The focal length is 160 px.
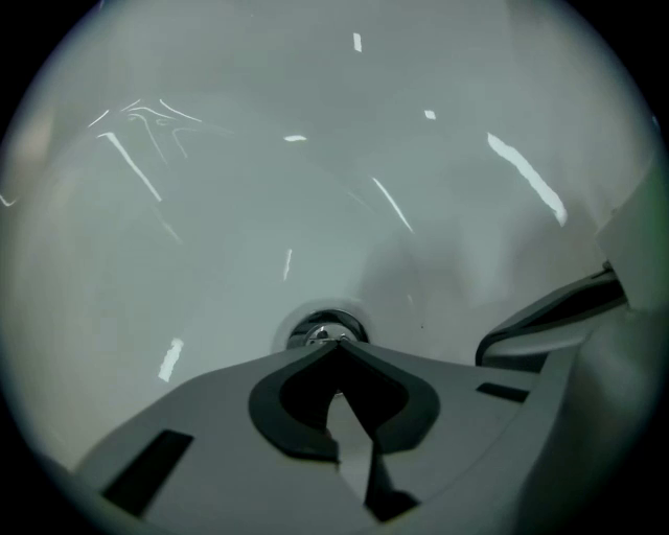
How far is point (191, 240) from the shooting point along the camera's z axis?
10.5cm

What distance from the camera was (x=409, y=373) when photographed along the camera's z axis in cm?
6.1

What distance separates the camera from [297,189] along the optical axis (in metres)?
0.125

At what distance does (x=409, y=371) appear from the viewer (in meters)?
0.063

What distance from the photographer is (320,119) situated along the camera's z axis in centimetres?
12.4

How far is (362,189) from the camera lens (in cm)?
13.5
